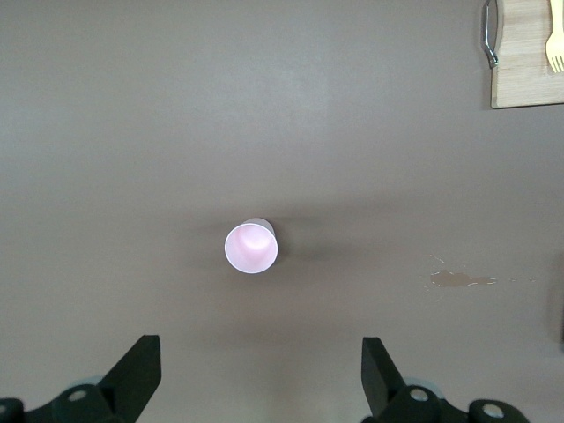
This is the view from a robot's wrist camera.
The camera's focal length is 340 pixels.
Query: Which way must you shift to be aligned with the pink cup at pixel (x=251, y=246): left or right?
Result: In this image, the pink cup at pixel (x=251, y=246) sits on the gripper's left.
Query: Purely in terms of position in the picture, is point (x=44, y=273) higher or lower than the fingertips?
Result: In the picture, point (x=44, y=273) appears higher than the fingertips.
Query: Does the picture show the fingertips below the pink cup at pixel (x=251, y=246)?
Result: Yes.
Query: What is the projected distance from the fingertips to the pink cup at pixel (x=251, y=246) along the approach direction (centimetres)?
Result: Measured along the approach axis, the fingertips are short of the pink cup at pixel (x=251, y=246) by 39.2 cm.
